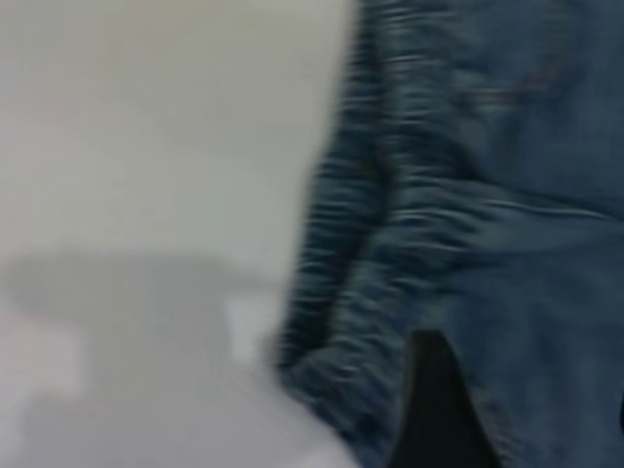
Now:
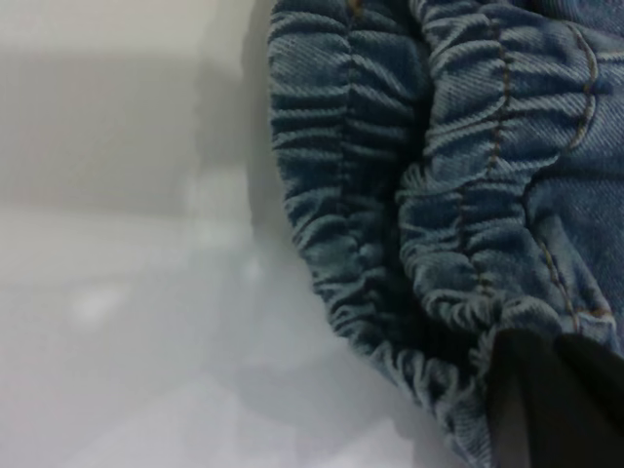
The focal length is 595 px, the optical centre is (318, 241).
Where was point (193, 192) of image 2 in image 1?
[269, 263]
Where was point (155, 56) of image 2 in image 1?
[258, 196]
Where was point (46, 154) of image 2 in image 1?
[203, 238]
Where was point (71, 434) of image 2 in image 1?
[194, 380]
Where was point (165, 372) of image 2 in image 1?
[244, 356]
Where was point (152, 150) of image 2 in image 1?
[251, 240]
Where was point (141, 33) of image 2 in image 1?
[253, 186]
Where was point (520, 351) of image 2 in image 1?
on the gripper
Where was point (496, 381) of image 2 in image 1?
on the gripper
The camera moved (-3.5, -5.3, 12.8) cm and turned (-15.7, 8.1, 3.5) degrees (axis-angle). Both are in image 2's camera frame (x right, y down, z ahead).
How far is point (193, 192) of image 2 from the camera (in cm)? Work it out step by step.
In image 1: (269, 263)
Lens distortion: small
With the camera's turn undone = (269, 263) rotated by (15.7, -8.1, -3.5) degrees = (176, 102)
Disparity in y = 102 − 192 = -90 px
Pixels from centre = 102 − 241 = -139 px
Depth = (focal length × move down − pixels from centre × move ahead) ÷ disparity = (595 × (-5.3) − (-139) × 12.8) ÷ (-90) = (-3153.5 − (-1779.2)) ÷ (-90) = -1374.3 ÷ (-90) = 15.3 cm
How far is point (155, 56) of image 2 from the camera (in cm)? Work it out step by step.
In image 1: (258, 196)
Lens distortion: small
With the camera's turn undone = (258, 196) rotated by (15.7, -8.1, -3.5) degrees = (156, 27)
Disparity in y = 27 − 56 = -29 px
Pixels from centre = 27 − 241 = -214 px
Depth = (focal length × move down − pixels from centre × move ahead) ÷ disparity = (595 × (-5.3) − (-214) × 12.8) ÷ (-29) = (-3153.5 − (-2739.2)) ÷ (-29) = -414.3 ÷ (-29) = 14.3 cm
